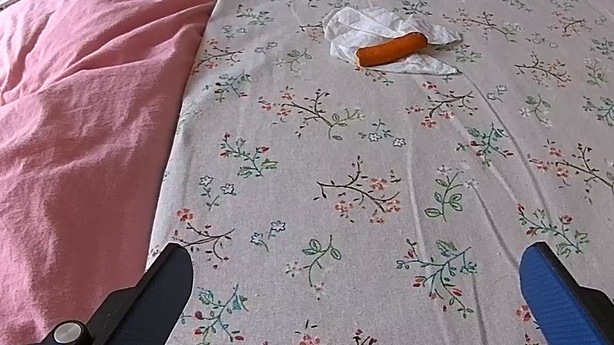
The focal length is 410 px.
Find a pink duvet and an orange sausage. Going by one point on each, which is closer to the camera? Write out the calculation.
Pink duvet: at (31, 122), depth ≈ 24.3 cm
Orange sausage: at (384, 53), depth ≈ 34.1 cm
Depths: 24.3 < 34.1
Closer: pink duvet
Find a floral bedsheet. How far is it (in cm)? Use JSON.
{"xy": [354, 217], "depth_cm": 24.2}
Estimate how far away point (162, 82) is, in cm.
31.5
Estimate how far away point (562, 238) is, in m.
0.222
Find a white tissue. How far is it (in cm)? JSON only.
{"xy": [350, 30], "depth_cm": 36.7}
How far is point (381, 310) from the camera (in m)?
0.198
